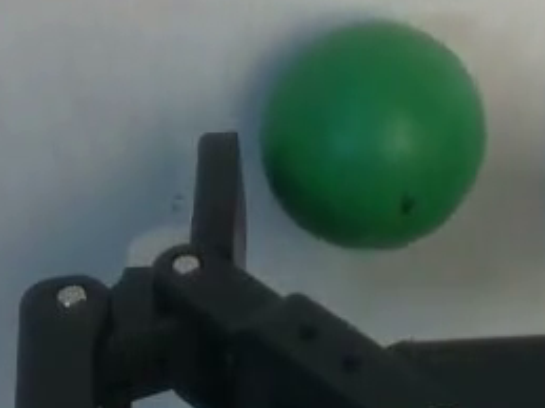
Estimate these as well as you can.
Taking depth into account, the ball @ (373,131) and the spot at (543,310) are 0.092m apart.
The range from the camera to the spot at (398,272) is 0.299m.
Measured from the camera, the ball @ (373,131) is 0.236m away.
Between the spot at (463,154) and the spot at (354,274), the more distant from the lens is the spot at (354,274).
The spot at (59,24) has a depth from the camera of 0.264m.
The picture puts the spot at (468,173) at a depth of 0.247m.
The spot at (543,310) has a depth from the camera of 0.305m.
